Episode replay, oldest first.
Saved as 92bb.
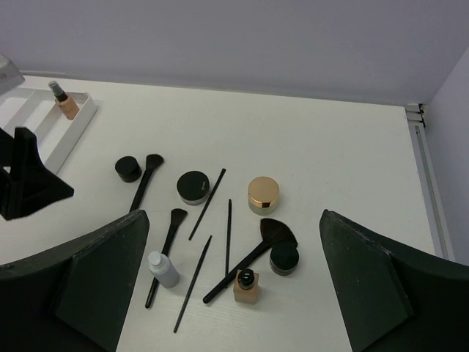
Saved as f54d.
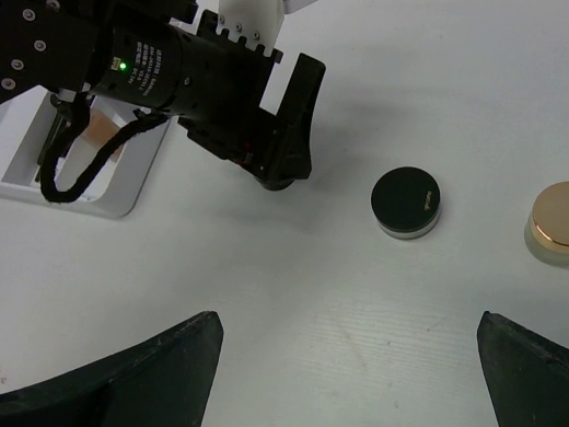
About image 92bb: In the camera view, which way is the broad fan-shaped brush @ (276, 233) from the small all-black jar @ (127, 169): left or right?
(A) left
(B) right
B
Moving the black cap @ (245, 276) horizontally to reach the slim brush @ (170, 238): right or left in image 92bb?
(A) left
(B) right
A
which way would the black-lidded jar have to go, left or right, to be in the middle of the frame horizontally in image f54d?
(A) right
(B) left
B
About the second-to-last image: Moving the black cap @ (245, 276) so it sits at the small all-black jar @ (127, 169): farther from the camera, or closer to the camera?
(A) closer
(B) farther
B
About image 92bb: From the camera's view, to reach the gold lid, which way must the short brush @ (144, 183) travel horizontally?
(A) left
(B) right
B
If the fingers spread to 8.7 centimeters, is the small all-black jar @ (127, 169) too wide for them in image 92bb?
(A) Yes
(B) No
B
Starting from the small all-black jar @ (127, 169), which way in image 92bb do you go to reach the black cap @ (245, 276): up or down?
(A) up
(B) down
B
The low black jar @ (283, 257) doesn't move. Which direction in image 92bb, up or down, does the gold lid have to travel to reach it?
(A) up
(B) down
B
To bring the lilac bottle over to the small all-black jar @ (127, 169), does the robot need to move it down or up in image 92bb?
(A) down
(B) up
B
